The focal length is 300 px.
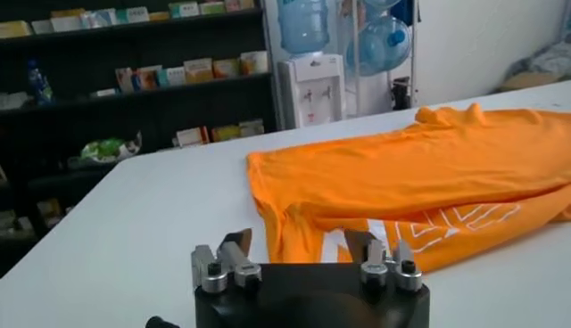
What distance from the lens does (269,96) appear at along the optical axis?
1828mm

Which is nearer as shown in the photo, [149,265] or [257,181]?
[149,265]

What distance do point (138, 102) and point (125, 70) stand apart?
0.182 metres

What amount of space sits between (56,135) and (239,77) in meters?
1.141

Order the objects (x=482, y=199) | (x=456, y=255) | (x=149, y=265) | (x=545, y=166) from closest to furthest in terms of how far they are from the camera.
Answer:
(x=456, y=255), (x=149, y=265), (x=482, y=199), (x=545, y=166)

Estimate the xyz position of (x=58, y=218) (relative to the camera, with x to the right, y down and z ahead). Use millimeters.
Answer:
(-1392, 306, 1785)

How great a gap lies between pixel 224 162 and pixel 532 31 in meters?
2.584

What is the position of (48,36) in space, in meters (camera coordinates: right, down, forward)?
(-1.101, -0.616, 1.355)

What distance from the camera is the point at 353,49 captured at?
157.8 cm

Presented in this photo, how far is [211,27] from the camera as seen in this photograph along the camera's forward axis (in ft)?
5.392

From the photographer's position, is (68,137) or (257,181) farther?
(68,137)

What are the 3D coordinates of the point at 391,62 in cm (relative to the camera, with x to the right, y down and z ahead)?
(55.4, -55.7, 154.1)

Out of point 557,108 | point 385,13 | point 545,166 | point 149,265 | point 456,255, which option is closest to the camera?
point 456,255

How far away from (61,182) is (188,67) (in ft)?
2.953

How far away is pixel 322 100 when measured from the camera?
5.186ft

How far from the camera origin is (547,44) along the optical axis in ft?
6.921

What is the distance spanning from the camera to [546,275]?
21.3cm

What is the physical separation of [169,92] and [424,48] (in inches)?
65.53

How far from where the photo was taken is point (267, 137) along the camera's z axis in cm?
61.0

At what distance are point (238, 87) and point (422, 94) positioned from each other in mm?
1285

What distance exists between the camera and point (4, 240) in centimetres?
169.3

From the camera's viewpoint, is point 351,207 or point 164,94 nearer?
point 351,207

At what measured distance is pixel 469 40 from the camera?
6.527 feet
